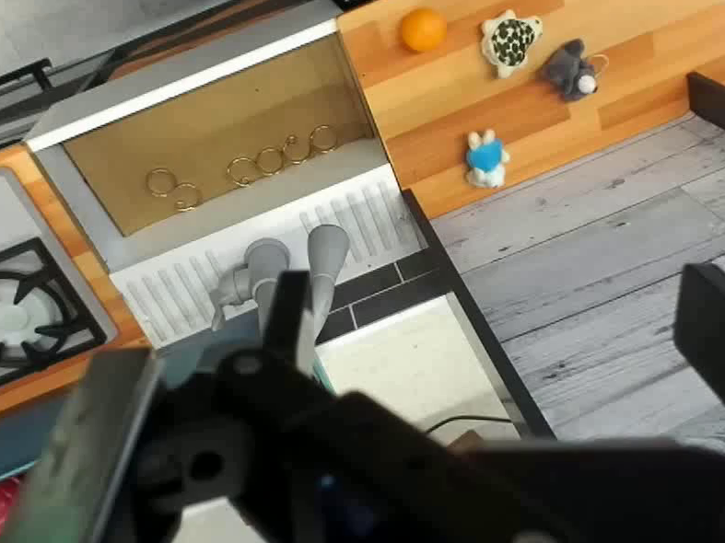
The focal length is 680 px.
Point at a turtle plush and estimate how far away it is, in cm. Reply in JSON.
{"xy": [512, 33], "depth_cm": 71.9}
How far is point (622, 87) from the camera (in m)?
0.793
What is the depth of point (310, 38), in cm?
71.6
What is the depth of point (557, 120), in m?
0.796
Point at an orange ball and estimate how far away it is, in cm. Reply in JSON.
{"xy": [422, 24], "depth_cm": 67.9}
